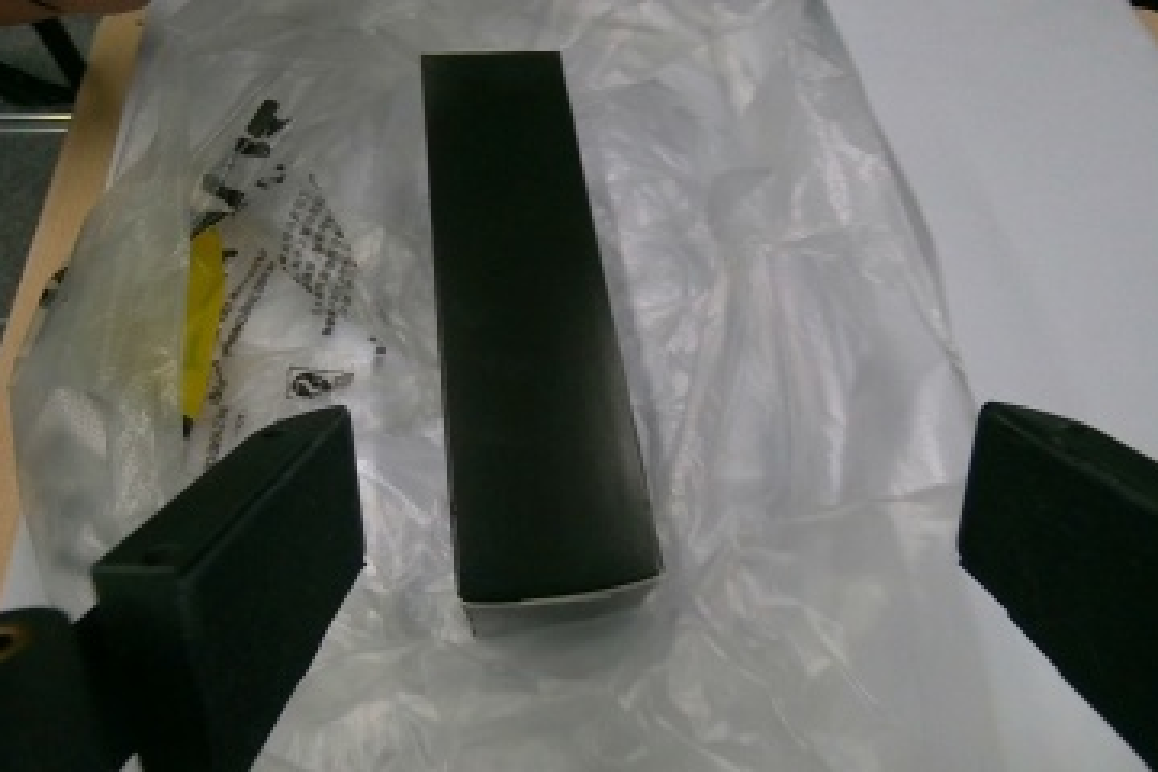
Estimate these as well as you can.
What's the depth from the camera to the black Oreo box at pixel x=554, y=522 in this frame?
0.165 metres
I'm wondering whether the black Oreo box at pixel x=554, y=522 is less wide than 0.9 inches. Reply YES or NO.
NO
